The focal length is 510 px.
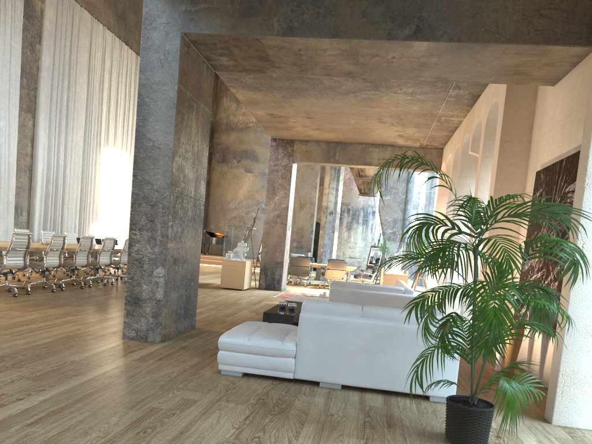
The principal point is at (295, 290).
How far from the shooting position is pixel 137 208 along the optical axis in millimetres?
5458

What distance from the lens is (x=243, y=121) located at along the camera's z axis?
26.4 metres

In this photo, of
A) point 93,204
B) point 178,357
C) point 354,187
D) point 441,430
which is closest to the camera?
point 441,430

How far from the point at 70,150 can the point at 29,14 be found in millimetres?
4177

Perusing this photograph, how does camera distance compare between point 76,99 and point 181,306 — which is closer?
point 181,306

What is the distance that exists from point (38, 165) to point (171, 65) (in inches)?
503

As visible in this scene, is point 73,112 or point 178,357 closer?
point 178,357

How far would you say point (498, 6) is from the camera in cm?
480

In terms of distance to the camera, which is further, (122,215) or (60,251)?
(122,215)

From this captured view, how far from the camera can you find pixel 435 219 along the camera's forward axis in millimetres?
3428

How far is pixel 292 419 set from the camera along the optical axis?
3.47 metres

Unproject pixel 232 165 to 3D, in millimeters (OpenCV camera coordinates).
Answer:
(-3337, -6593, 26780)

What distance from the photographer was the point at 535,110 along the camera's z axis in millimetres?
6424

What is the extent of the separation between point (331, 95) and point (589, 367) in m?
6.63

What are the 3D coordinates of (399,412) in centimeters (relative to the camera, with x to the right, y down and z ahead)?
(78, 92, 384)

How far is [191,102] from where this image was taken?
5695mm

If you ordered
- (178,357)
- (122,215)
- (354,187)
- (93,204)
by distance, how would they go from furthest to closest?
1. (354,187)
2. (122,215)
3. (93,204)
4. (178,357)

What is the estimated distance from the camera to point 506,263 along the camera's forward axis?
289 cm

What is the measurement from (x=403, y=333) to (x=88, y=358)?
2812 mm

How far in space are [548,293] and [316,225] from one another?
80.5ft

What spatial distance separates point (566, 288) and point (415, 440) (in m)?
1.72

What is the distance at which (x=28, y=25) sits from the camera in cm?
1519

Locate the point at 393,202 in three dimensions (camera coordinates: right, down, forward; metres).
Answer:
(3.61, -3.29, 18.85)
